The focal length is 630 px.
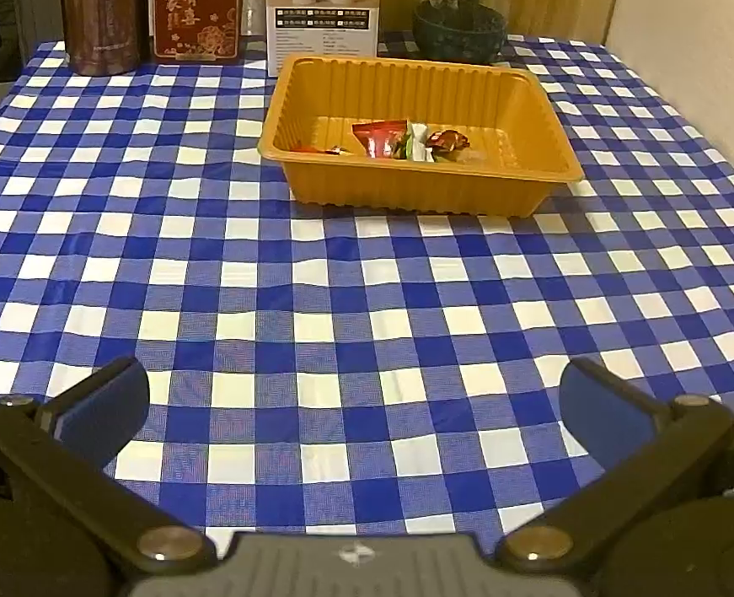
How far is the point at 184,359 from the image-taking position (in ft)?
1.362

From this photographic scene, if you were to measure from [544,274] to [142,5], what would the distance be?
56.9cm

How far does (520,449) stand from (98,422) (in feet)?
1.055

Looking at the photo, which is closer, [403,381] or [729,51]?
[403,381]

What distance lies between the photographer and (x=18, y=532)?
5.9cm

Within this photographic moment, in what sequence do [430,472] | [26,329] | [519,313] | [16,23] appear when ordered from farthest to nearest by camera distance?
1. [16,23]
2. [519,313]
3. [26,329]
4. [430,472]

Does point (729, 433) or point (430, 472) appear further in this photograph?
point (430, 472)

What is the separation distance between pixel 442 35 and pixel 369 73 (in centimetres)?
17.1

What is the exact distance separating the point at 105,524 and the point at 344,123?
636mm

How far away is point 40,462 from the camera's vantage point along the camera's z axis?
0.076 metres

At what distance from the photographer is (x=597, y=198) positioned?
59.6 centimetres

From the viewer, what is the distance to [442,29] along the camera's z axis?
29.18 inches

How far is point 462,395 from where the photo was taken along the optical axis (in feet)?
1.358

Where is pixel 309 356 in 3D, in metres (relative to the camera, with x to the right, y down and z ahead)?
(-0.039, 0.040, 0.430)

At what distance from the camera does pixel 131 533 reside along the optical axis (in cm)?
6.5

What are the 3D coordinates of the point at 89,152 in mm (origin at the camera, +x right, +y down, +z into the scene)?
(-280, -141, 578)

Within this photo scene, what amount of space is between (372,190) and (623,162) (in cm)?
31.0

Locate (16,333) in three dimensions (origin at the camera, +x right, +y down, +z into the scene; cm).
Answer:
(-25.2, 3.3, 40.5)

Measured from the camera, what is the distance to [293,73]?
61.7 centimetres

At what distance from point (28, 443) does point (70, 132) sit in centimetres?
61.6

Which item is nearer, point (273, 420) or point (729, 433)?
point (729, 433)

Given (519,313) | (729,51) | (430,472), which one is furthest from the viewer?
(729,51)

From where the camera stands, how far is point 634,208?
58.9 centimetres
